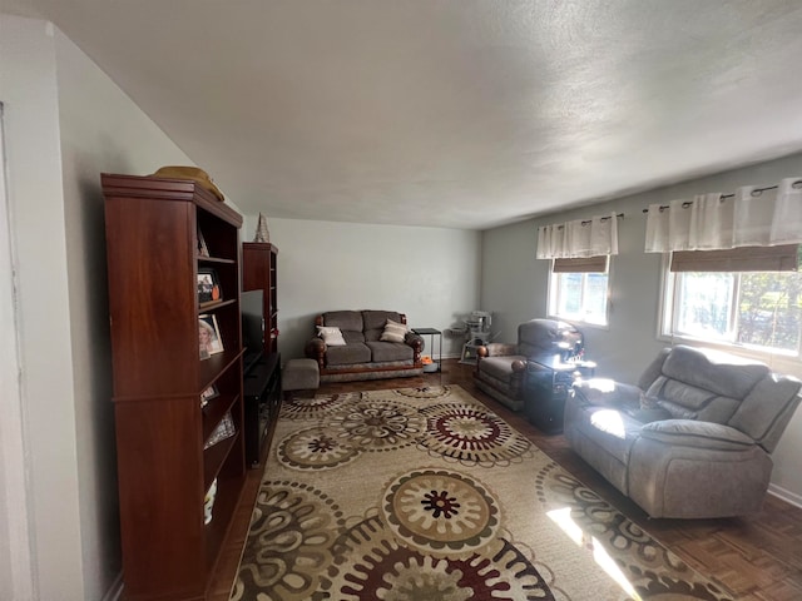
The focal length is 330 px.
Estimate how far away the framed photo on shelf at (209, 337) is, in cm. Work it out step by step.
Opposite edges: (207, 314), (211, 355)
Real size ≈ 25.3 cm
Size in the image = √((211 - 207)² + (355 - 314)²) = 41 px
Distance from the camera = focal length · real size / size in the image = 330 · 25.3 / 41 = 203.6 cm
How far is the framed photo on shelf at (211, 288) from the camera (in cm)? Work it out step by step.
Opposite edges: (207, 268), (207, 302)
Real size ≈ 20.2 cm
Size in the image = 302 - 268 = 34 px
Distance from the camera = focal length · real size / size in the image = 330 · 20.2 / 34 = 196.1 cm
